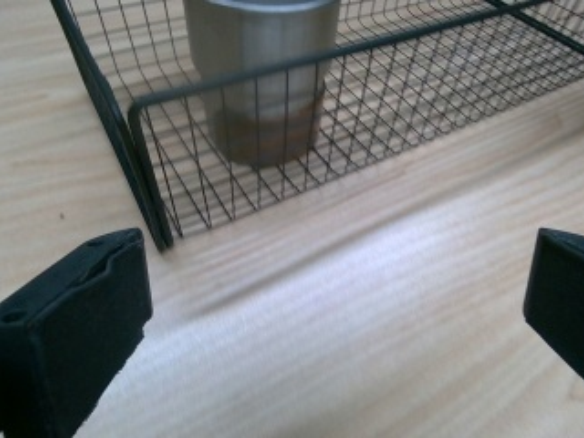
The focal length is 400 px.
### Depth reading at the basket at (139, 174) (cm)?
Looking through the camera, the basket at (139, 174) is about 14.1 centimetres away.

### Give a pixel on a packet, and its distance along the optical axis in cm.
No packet in view, so I can't say.

